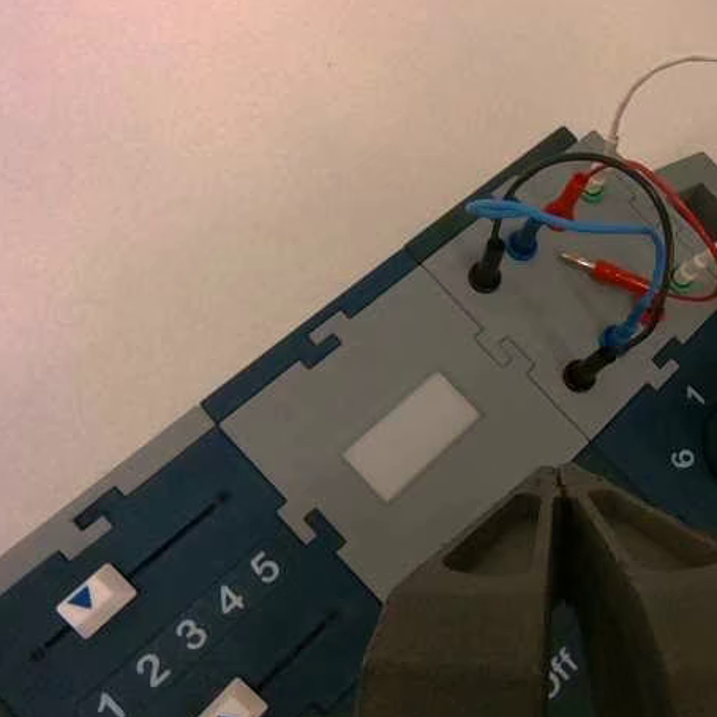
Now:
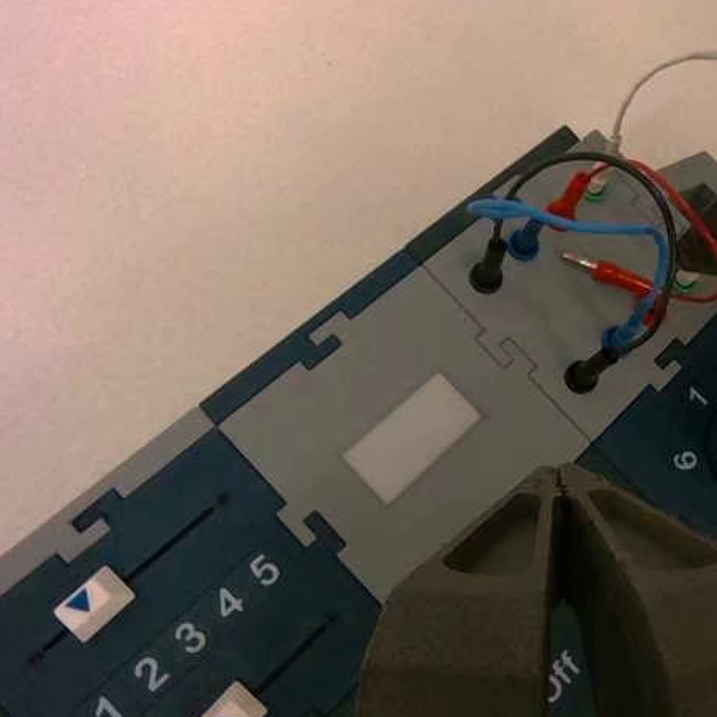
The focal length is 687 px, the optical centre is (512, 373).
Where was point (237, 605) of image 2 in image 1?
[238, 602]
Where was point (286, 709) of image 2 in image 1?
[287, 706]
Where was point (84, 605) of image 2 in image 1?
[86, 602]
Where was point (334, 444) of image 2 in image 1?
[333, 443]
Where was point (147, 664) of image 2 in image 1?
[148, 660]
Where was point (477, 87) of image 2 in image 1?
[476, 88]
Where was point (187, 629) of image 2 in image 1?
[188, 626]
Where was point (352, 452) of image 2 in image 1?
[352, 451]
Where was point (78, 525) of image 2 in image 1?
[79, 523]
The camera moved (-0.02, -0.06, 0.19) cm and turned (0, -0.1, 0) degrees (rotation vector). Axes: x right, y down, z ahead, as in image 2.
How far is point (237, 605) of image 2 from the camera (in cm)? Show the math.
Same point in image 1: (238, 602)
Lens distortion: small
Corrected for the turn = (238, 602) rotated by (0, 0.1, 0) degrees = (239, 602)
Disparity in y = 602 - 605 = -3 px, too small to triangulate
Depth by eye ≈ 22.7 cm
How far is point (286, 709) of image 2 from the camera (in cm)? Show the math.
Same point in image 1: (287, 706)
Lens distortion: small
Corrected for the turn = (287, 706) rotated by (0, 0.1, 0) degrees = (288, 706)
Disparity in y = 706 - 709 = -3 px, too small to triangulate
Depth by eye ≈ 22.2 cm
